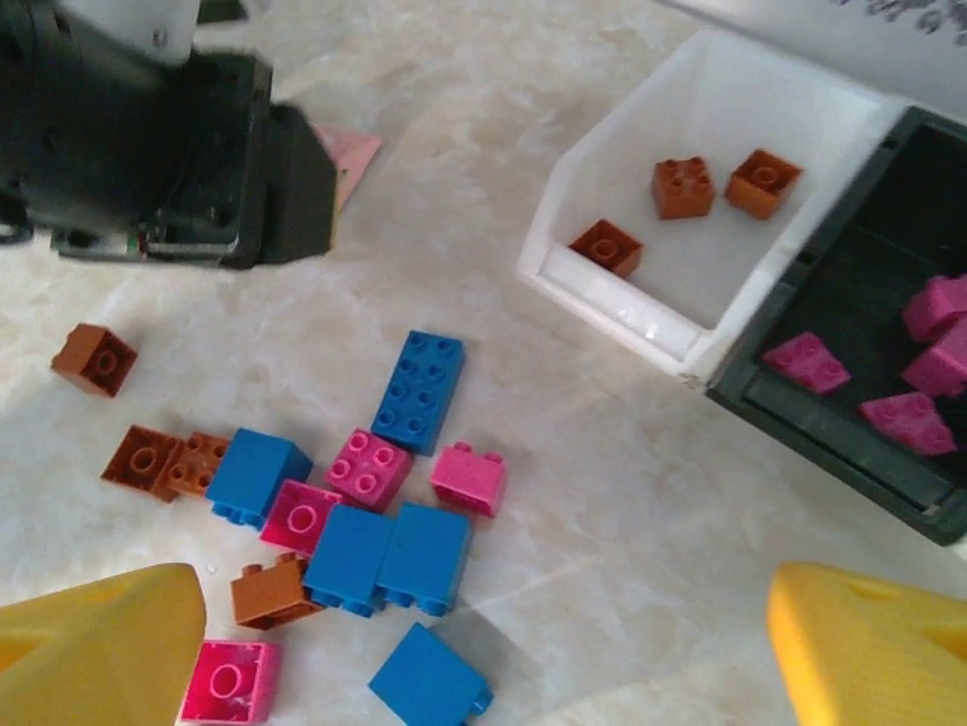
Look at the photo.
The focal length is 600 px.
Q1. What's the lateral misalignment of the long blue brick at [419, 390] relative to the jaws in mm?
A1. Left by 34mm

Q2. how far away is the long blue brick at [419, 390] from the camera in this shot
(Unit: mm)
A2. Approx. 312mm

